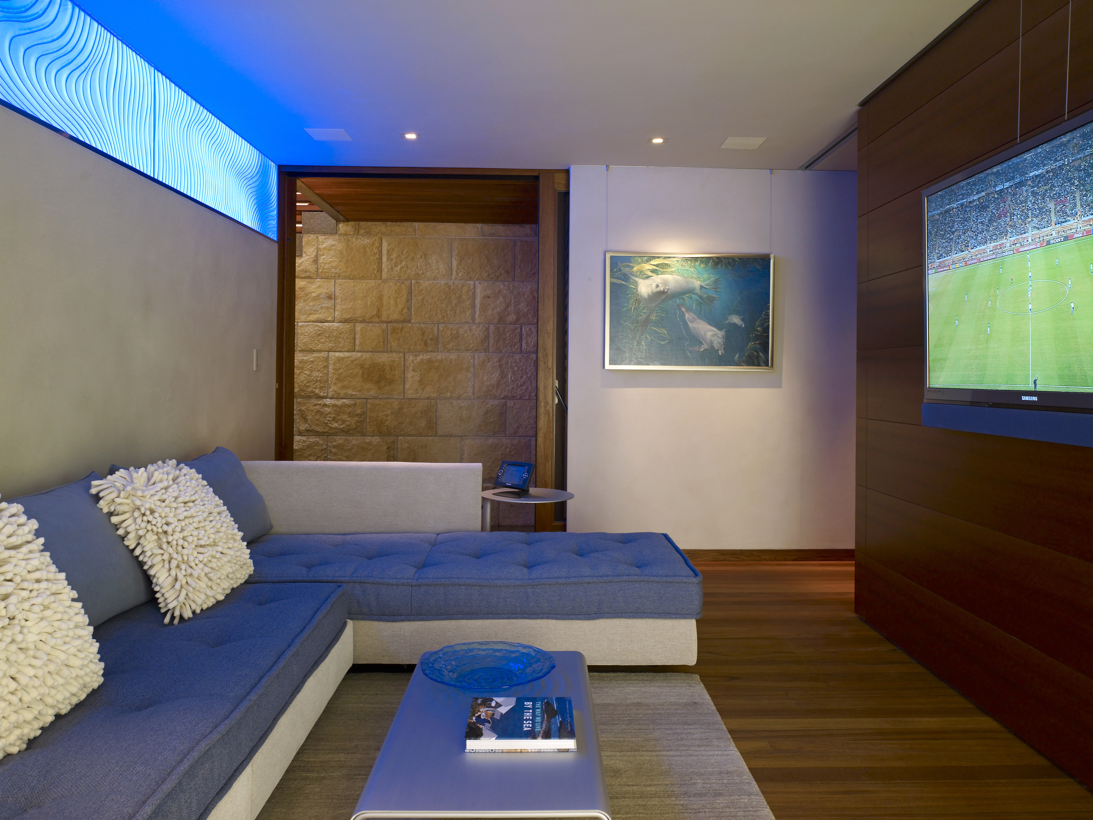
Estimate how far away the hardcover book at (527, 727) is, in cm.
147.2
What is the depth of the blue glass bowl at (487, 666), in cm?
181.6
